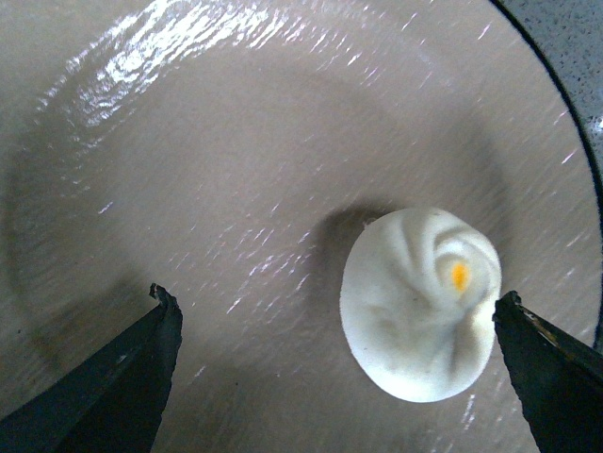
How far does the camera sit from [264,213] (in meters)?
0.12

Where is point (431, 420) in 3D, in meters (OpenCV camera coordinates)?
(0.040, 0.057, 0.113)

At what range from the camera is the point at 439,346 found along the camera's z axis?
0.10 m

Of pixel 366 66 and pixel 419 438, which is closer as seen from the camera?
pixel 419 438

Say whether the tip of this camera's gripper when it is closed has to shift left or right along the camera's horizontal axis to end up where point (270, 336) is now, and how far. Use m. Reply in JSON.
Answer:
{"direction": "left", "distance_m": 0.019}

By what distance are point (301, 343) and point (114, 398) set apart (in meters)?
0.06

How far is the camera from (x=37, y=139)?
0.10 metres

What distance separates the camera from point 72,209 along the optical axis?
0.10 m

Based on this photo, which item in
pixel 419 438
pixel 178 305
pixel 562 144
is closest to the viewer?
pixel 178 305

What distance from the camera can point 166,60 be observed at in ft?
0.39

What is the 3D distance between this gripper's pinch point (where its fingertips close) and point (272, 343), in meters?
0.03

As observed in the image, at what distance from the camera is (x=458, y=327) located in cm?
9.8

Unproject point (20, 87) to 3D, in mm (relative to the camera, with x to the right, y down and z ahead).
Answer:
(-77, -40, 103)

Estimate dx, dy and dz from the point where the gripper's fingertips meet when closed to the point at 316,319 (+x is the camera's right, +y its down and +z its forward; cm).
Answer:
(-0.5, 0.9, 1.5)

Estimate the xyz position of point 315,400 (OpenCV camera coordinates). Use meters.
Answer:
(0.004, 0.050, 0.111)

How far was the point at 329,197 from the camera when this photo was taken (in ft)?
0.42

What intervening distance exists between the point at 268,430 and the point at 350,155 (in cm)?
9.1

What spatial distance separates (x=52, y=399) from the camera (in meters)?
0.06

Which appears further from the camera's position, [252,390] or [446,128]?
[446,128]

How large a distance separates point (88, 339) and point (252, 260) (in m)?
0.05

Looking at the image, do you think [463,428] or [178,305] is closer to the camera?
[178,305]

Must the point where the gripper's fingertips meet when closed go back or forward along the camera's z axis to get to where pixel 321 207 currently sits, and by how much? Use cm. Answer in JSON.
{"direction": "forward", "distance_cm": 2.4}

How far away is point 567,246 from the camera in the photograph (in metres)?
0.13

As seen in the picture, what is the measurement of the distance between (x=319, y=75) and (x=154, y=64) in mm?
55

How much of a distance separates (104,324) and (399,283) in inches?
3.17

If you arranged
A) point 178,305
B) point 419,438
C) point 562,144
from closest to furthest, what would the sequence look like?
1. point 178,305
2. point 419,438
3. point 562,144

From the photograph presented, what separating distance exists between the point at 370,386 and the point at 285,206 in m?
0.06
